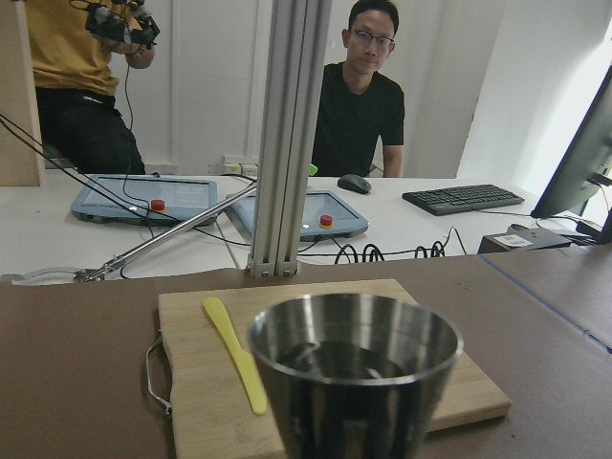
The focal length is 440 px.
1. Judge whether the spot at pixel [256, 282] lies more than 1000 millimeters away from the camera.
no
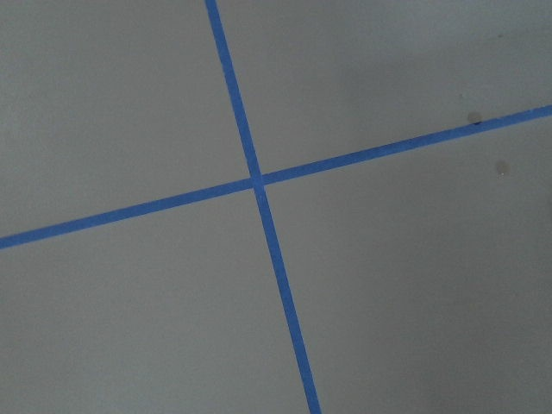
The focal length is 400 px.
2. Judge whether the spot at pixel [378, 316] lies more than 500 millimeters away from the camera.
no
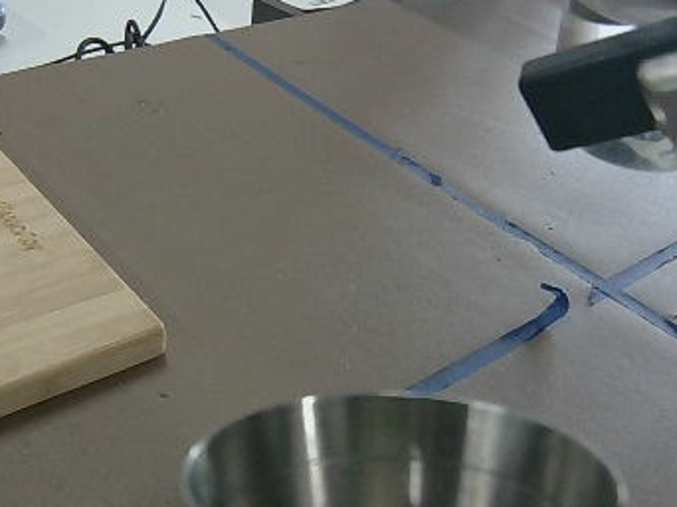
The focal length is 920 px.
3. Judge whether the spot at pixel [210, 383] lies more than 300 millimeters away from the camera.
yes
